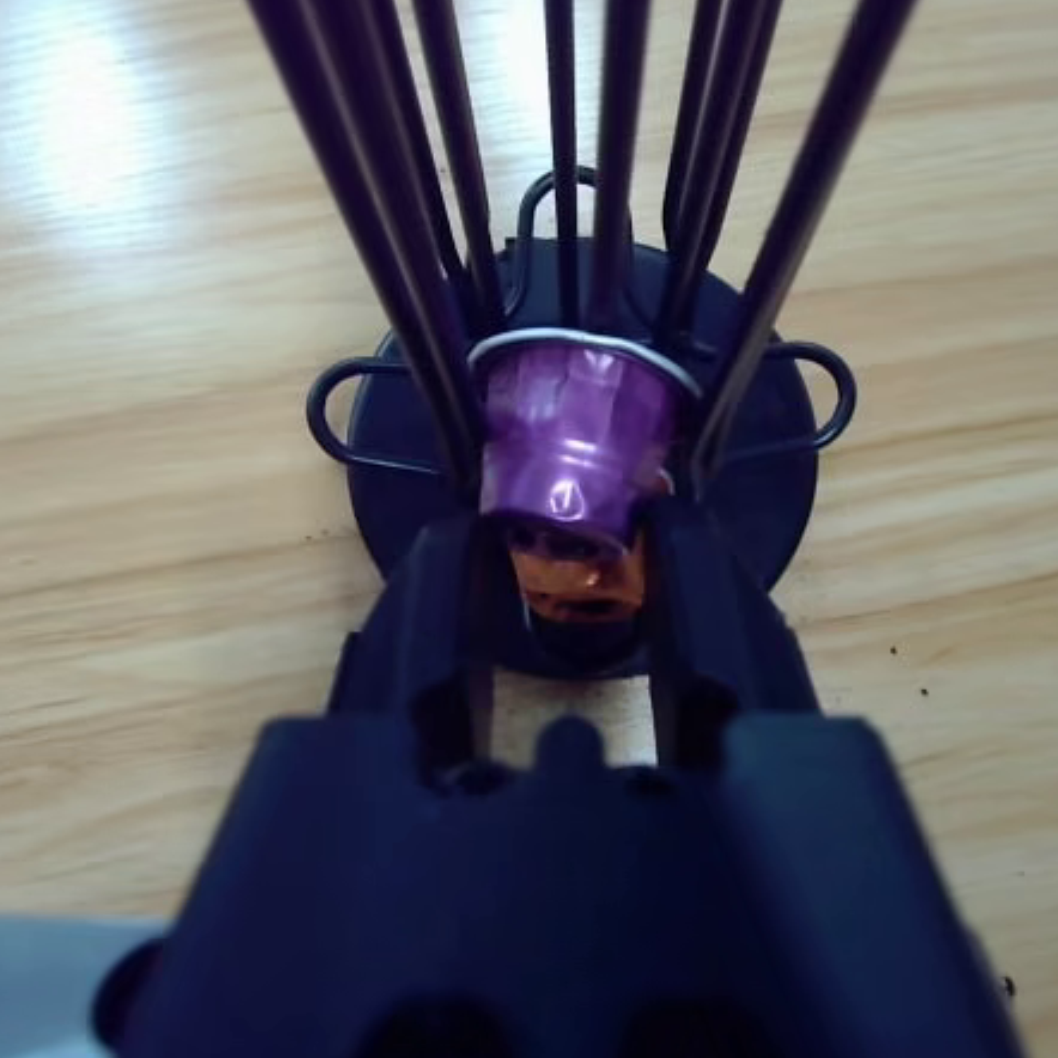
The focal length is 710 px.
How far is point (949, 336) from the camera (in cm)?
18.6
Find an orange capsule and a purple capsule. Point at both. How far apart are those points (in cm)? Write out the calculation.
Orange capsule: pixel (582, 554), depth ≈ 10.5 cm
Purple capsule: pixel (582, 424), depth ≈ 10.2 cm
Difference across the image ≈ 1.9 cm
Depth difference = 10.5 − 10.2 = 0.3 cm
Distance = √(difference across the image² + depth difference²) = √(1.9² + 0.3²) = 1.9 cm
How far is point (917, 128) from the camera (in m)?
0.202
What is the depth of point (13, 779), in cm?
15.5
